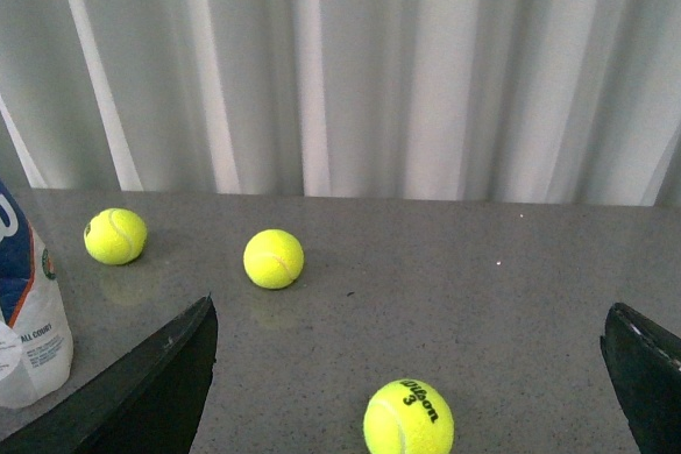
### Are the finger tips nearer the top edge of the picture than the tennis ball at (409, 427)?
yes

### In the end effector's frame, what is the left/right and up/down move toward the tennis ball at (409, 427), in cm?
right by 2.2 cm; down by 21.9 cm

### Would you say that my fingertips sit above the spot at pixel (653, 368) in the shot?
yes

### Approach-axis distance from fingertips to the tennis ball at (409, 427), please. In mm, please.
approx. 124 mm

